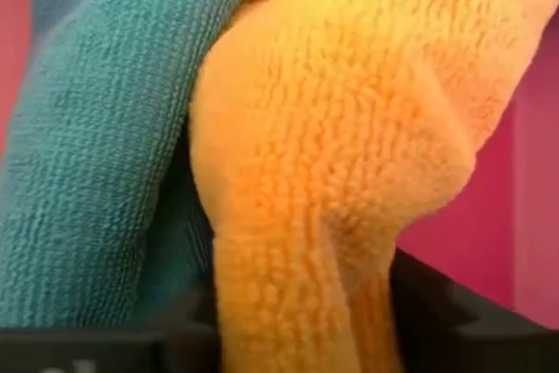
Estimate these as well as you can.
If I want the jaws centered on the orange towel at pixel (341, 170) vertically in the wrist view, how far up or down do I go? 3.4 cm up
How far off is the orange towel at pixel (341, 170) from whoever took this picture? 6.9 cm
